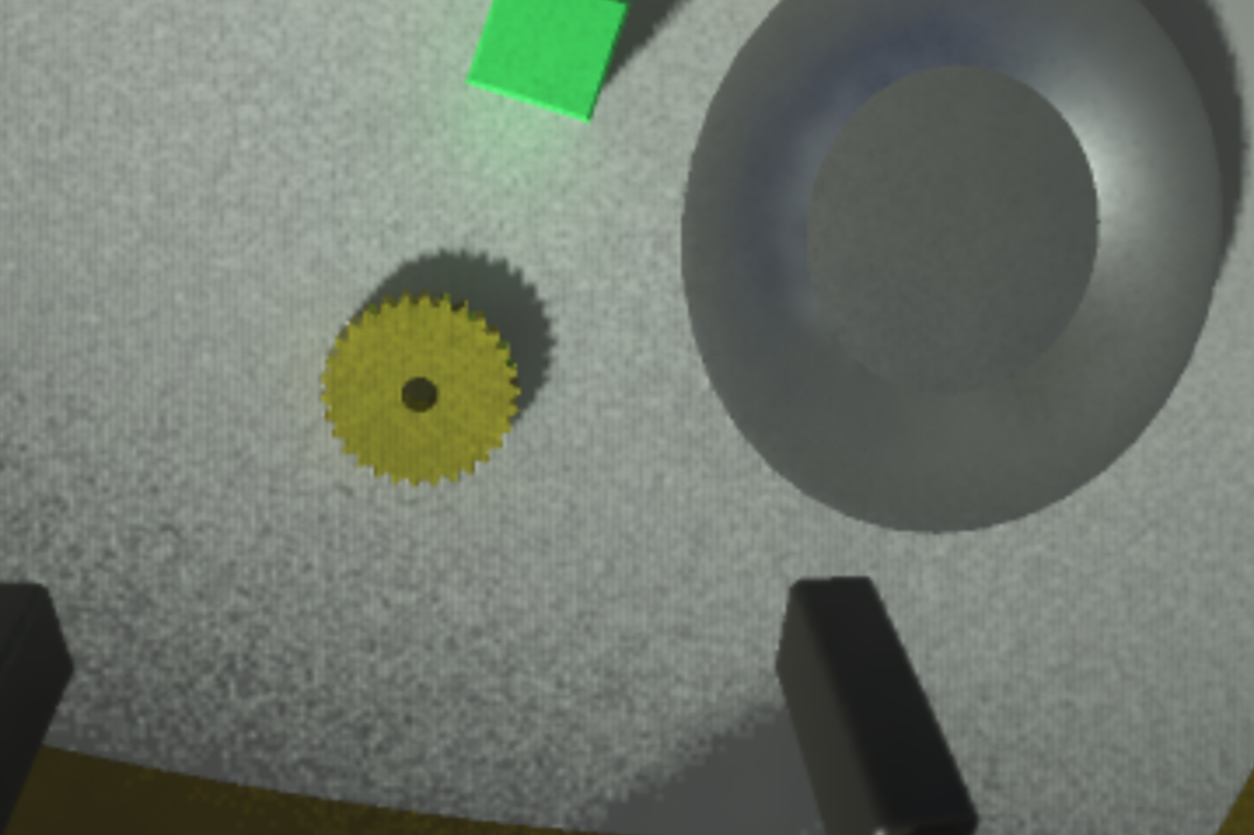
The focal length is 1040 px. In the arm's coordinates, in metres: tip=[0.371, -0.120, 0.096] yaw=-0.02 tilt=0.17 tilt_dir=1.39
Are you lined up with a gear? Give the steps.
Gear: at (438, 358)
Going straight down, the gripper lands at: (437, 353)
Gap right in the picture ≈ 0.000 m
Gap up in the picture ≈ -0.001 m
Picture right, in the arm's axes = (cos(yaw), sin(yaw)) = (cos(-0.02), sin(-0.02)) = (1.000, -0.020)
Picture up, in the arm's axes = (-sin(yaw), cos(yaw)) = (0.020, 1.000)
Move = gap right * picture right + gap up * picture up = 0.000 * (1.000, -0.020) + (-0.001) * (0.020, 1.000) = (0.000, -0.001) m
Goal = tip + move = (0.371, -0.120) + (0.000, -0.001) = (0.371, -0.121) m
Distance to move = sqrt(0.000^2 + (-0.001)^2) = 0.001 m
Lined up (within 0.02 m)? 0.001 < 0.02, so yes
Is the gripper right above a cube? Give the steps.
Cube: at (546, 43)
Going straight down, the gripper lands at: (437, 353)
Gap right in the picture ≈ 0.023 m
Gap up in the picture ≈ 0.065 m
Picture right, in the arm's axes = (cos(yaw), sin(yaw)) = (cos(-0.02), sin(-0.02)) = (1.000, -0.020)
Picture up, in the arm's axes = (-sin(yaw), cos(yaw)) = (0.020, 1.000)
Move = gap right * picture right + gap up * picture up = 0.023 * (1.000, -0.020) + 0.065 * (0.020, 1.000) = (0.024, 0.065) m
Goal = tip + move = (0.371, -0.120) + (0.024, 0.065) = (0.395, -0.055) m
Distance to move = sqrt(0.024^2 + 0.065^2) = 0.069 m
Lined up (within 0.02 m)? 0.069 >= 0.02, so no
